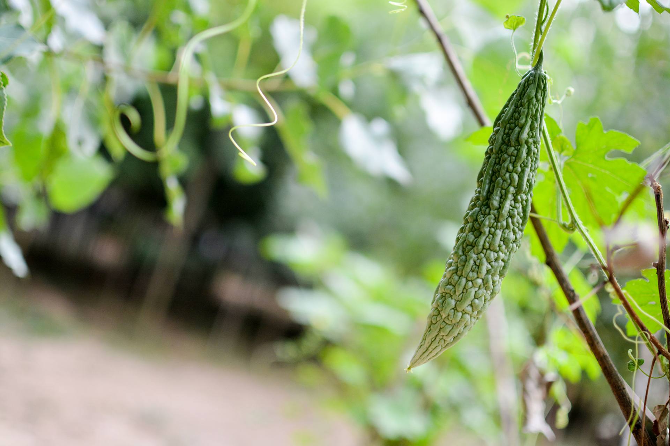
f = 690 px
Input: What's the biggest dimension of the bitter gourd?
Output: About 181 millimetres.
Input: gripper aperture needed for the sunlit leaf located at (600, 172)?
Output: Approximately 70 millimetres.
Input: Could you check which is nearer to the camera, the sunlit leaf located at (600, 172) or the bitter gourd?
Output: The bitter gourd sits closer.
